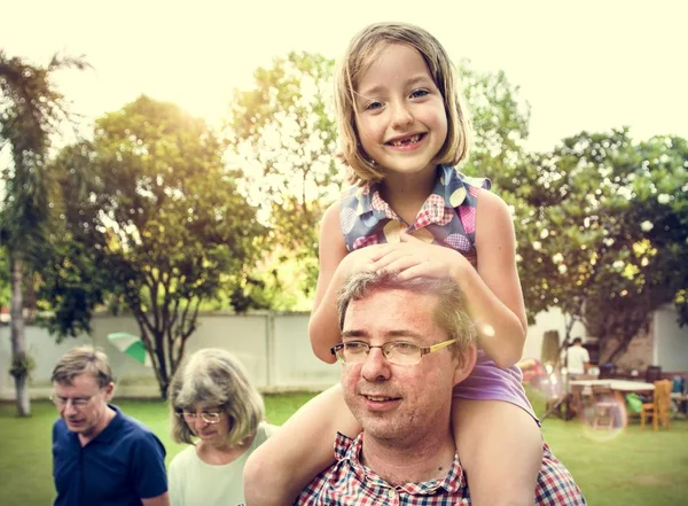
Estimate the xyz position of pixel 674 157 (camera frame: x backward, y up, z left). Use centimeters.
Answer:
(-1355, 183, -634)

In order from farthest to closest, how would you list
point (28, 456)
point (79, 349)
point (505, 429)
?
point (28, 456), point (79, 349), point (505, 429)

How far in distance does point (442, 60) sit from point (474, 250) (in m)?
0.48

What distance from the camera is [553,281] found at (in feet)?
41.8

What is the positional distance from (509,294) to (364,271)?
1.25 feet

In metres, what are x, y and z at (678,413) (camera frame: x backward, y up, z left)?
(-13.67, -3.11, -6.47)

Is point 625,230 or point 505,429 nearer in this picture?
point 505,429

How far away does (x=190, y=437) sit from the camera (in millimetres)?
3527

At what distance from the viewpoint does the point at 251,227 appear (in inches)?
542

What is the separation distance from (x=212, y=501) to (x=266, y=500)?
1702 millimetres

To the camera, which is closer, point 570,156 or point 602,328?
point 570,156

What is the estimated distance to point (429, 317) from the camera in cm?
150

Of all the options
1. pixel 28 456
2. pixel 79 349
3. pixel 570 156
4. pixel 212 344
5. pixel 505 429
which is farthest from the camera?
pixel 212 344

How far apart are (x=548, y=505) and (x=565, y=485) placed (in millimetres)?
69

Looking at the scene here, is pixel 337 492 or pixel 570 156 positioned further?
pixel 570 156

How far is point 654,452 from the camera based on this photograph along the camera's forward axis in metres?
10.6

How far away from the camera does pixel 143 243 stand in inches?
591

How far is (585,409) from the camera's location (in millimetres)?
12500

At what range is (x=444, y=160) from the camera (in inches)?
69.9

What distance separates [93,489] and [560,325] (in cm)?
1698

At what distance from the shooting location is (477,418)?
5.23 feet

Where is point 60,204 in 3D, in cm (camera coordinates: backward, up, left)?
(-1238, 84, 497)

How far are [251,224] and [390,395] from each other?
41.0 feet
